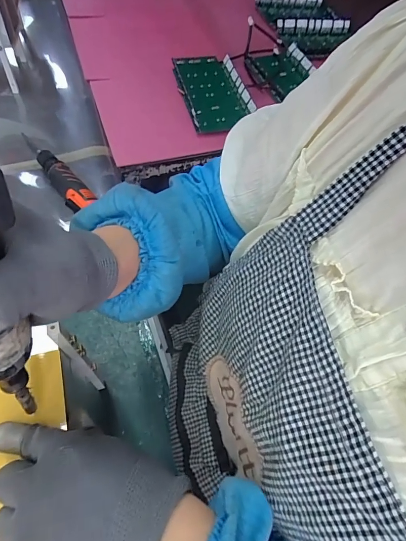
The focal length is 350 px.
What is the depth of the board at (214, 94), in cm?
85.1
